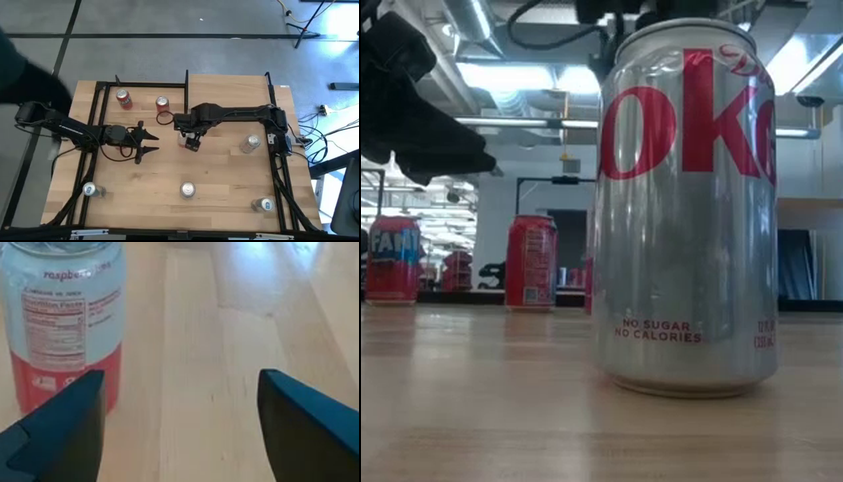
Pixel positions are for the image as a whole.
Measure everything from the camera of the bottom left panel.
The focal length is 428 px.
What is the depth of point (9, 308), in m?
0.20
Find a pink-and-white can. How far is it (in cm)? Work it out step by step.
Pixel: (60, 308)
Opposite edges: (3, 308), (125, 308)
Apparent size = 125 − 3 = 122 px
True size ≈ 6.0 cm
Distance = focal length × true size ÷ apparent size = 428 × 6.0 ÷ 122 = 21.0 cm
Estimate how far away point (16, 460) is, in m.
0.06
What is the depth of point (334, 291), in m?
0.40
